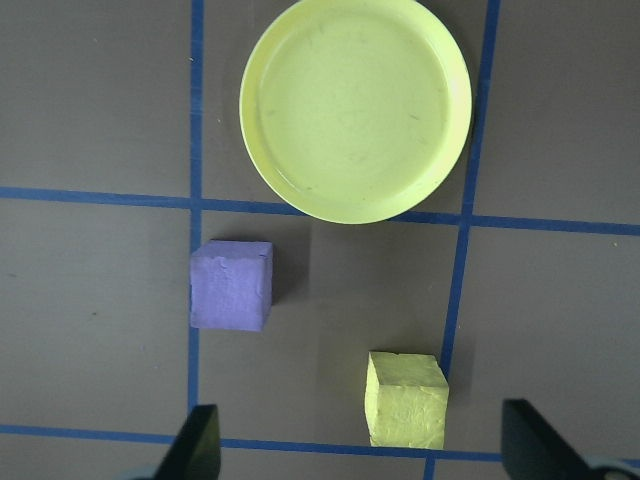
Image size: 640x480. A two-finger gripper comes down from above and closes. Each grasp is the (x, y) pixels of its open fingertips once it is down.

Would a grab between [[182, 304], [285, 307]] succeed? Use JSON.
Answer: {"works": true}

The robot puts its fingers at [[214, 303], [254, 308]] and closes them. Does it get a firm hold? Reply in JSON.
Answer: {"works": false, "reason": "too_narrow"}

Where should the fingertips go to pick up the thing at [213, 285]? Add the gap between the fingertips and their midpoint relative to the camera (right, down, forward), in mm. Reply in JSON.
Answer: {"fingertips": [[188, 279], [280, 283]], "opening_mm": 77, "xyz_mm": [-75, 36, 389]}

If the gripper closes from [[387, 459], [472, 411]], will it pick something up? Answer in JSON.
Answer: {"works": false, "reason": "slips"}

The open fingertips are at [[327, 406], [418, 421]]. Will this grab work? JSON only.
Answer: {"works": false, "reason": "finger_hits_object"}

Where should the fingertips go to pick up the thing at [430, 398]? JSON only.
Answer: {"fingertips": [[357, 393], [449, 401]]}

